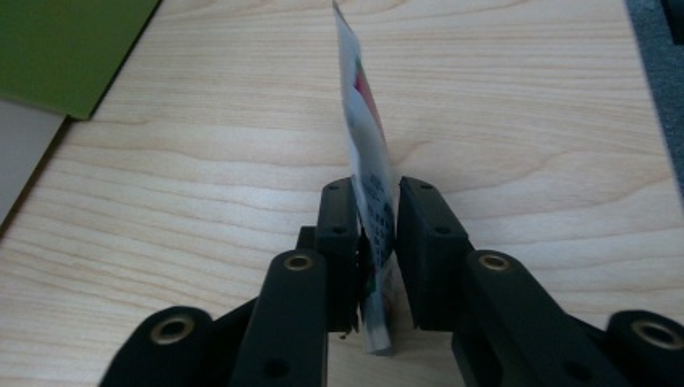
Could you tell me how far apart the point at (162, 281) and the smooth wooden table at pixel (525, 121) really are (cm)? A rough figure will do. Write numbers in words. -> Sixteen centimetres
Work out how far the smooth wooden table at pixel (525, 121) is from the camera's viewpoint. Report lengths in cm. A rough figure will do. Write numbers in words. -> Fifteen centimetres
what's the real distance the point at (594, 207) to the point at (563, 271)
Report lengths in cm. A rough figure will do. Write numbers in words. -> Three centimetres
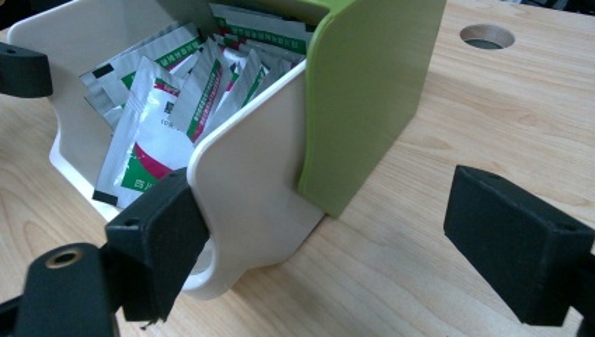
Could you tell me how far apart the sachets at pixel (160, 120) and the point at (497, 14) really are (cm)? A rough figure will do. Write numbers in words. -> Thirty-seven centimetres
Work out how far the sachets at pixel (160, 120) is from the camera's viewpoint. Report lengths in cm. A rough figure will do. Write numbers in words. -> Fifteen centimetres
what's the real distance the drawer wall at pixel (253, 174) to the point at (62, 141)
Report lengths in cm. A rough figure will do. Write numbers in words. -> Fourteen centimetres
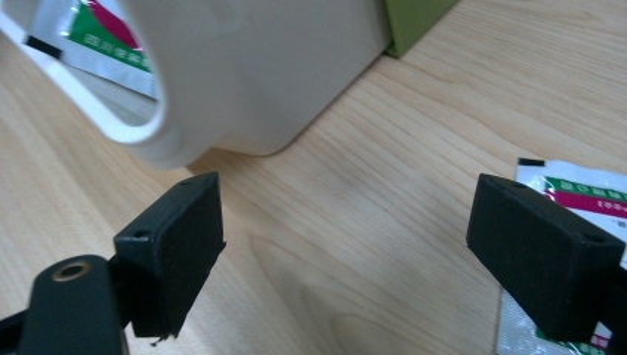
Could you tell me how far apart the point at (408, 160) and the point at (45, 116) really are (cm)? A rough figure will do. Write numbers in words. -> Twenty centimetres
Work out how far the point at (64, 138) is from the camera's viewpoint. Report lengths in cm. A rough figure will do. Write numbers in words. -> Seventeen centimetres
what's the real distance the loose packet at pixel (584, 195) to the point at (361, 281)
Report lengths in cm. A rough figure will do. Write numbers in words. -> Nine centimetres
